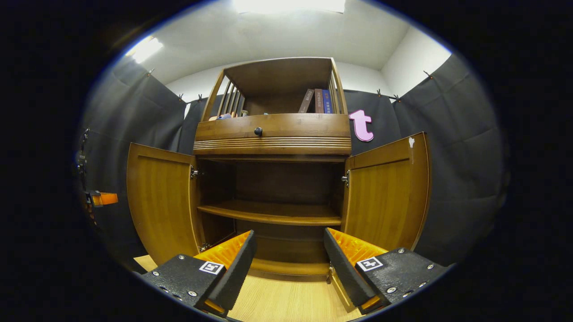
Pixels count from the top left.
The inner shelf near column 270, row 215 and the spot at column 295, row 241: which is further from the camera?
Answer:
the spot at column 295, row 241
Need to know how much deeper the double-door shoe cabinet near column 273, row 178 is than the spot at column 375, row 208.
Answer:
about 23.3 inches
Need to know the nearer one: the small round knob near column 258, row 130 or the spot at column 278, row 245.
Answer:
the small round knob near column 258, row 130
